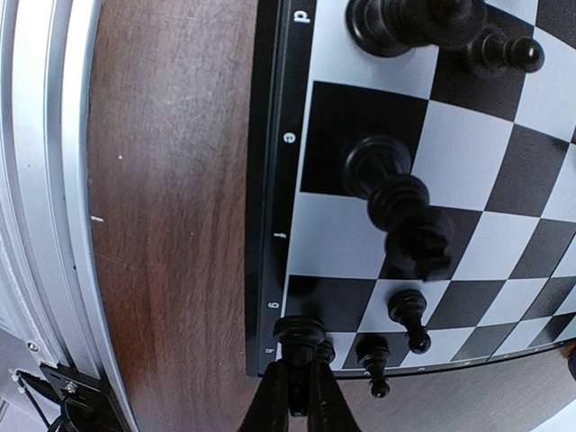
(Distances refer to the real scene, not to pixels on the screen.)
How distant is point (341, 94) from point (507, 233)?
3.20 inches

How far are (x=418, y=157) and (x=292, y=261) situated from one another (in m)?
0.05

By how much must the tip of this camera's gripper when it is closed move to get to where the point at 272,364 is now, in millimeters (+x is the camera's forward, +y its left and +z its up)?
(-4, 8, 7)

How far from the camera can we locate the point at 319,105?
7.4cm

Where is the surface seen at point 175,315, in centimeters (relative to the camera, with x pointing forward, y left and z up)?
(14.0, 5.9, -5.1)

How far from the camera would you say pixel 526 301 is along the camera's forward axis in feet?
0.39

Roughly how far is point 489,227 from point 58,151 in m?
0.17

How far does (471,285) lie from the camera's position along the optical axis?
0.357 feet

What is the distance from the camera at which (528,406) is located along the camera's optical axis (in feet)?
0.88

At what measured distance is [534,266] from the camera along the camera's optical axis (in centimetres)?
10.5

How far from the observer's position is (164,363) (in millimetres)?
166

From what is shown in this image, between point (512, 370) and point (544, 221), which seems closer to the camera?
point (544, 221)

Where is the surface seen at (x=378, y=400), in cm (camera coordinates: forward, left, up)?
(19.4, -6.4, -14.0)

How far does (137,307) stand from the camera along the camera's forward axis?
138 millimetres

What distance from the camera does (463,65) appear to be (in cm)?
6.5

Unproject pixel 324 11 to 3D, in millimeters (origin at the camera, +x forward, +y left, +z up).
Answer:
(61, -8, 48)

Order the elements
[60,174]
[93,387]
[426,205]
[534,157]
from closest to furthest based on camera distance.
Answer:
[426,205]
[534,157]
[60,174]
[93,387]

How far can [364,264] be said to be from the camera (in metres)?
0.10

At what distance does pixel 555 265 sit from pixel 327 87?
0.13 m

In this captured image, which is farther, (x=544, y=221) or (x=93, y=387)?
(x=93, y=387)

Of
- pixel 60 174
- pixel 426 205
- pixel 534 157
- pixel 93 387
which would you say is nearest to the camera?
pixel 426 205

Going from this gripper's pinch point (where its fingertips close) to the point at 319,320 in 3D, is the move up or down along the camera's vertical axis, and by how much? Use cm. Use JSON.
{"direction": "up", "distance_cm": 1.9}

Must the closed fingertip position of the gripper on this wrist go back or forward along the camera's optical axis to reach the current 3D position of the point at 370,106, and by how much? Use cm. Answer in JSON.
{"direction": "back", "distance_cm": 1.8}

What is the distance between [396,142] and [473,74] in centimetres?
3.0

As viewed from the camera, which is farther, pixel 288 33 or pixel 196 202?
pixel 196 202

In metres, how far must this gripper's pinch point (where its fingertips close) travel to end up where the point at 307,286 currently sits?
0.03

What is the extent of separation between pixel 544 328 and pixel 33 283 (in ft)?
1.01
